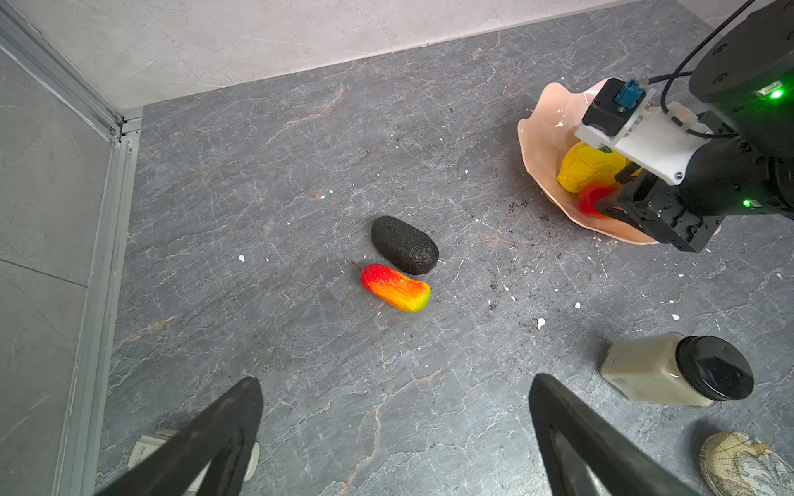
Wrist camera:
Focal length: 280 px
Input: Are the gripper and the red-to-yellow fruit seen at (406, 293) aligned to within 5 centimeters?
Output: No
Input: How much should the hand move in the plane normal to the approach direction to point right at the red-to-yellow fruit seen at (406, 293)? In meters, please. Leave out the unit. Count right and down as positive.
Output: 0.015, 0.104
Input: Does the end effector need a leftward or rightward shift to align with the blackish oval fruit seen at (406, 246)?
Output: right
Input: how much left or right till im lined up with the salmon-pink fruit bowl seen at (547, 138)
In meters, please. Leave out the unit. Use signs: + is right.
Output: 0.233
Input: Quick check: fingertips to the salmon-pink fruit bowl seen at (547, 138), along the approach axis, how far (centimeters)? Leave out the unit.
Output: 37.4
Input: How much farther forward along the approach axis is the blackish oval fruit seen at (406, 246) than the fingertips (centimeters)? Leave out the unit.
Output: 22.3
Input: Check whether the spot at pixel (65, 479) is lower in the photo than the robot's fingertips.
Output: Yes
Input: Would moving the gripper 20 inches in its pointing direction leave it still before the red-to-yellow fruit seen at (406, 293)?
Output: No
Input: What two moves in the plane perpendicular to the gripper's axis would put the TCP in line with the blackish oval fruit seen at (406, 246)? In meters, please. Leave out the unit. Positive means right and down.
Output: 0.015, 0.064
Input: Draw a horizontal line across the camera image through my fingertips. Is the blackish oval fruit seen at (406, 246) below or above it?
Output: Above
